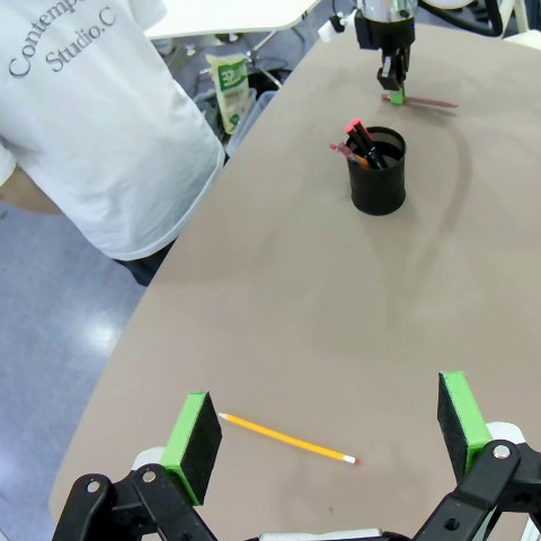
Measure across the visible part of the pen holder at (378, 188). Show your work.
True size ≈ 7.3 cm
Opposite edges: (349, 170), (404, 170)
Size in pixels = 404 - 349 = 55 px
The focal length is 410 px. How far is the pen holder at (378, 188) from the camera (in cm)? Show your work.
Depth = focal length * true size / size in pixels = 410 * 7.3 / 55 = 54.4 cm
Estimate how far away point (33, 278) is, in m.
1.937
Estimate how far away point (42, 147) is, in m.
0.520
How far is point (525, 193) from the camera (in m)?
0.571
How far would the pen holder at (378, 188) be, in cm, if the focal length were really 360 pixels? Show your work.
Depth = focal length * true size / size in pixels = 360 * 7.3 / 55 = 47.8 cm
